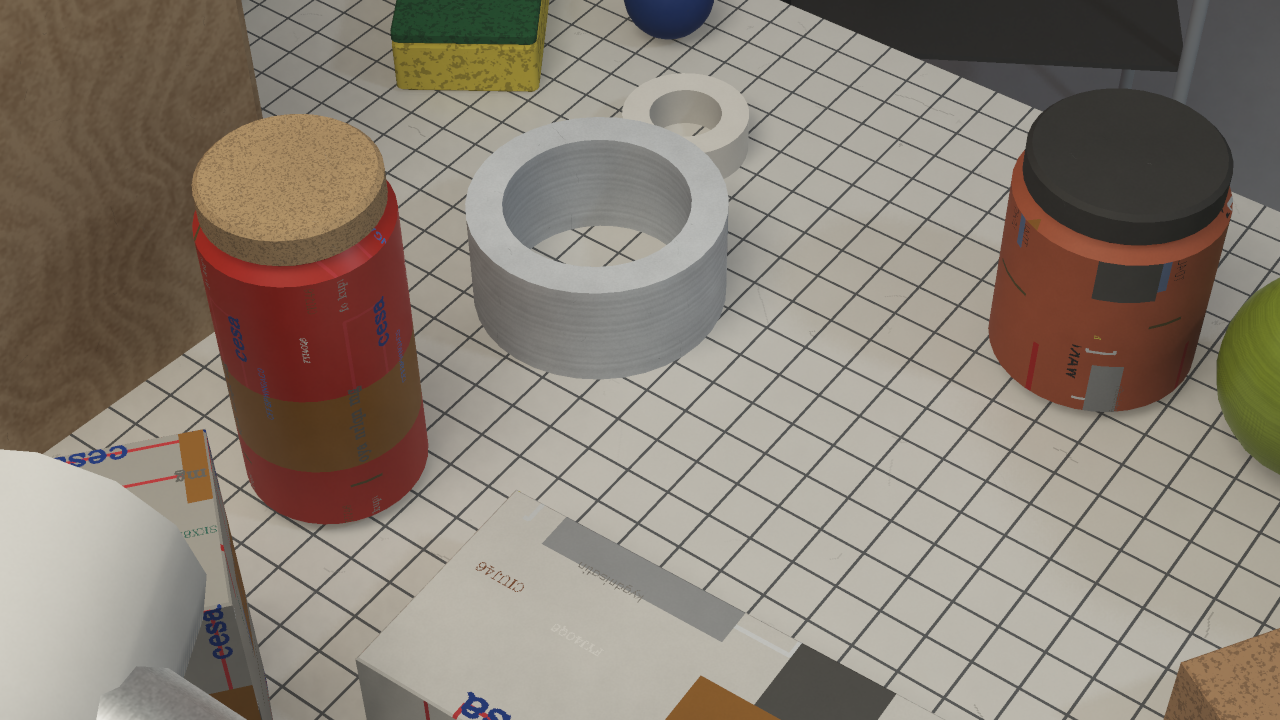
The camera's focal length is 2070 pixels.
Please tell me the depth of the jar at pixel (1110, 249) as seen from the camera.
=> About 29.4 inches
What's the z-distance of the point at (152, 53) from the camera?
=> About 29.3 inches
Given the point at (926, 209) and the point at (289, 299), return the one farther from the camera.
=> The point at (926, 209)
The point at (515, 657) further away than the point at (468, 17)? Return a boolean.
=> False
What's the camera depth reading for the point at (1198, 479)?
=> About 31.0 inches
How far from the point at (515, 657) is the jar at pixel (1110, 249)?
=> About 10.2 inches
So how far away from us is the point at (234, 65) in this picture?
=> About 30.7 inches
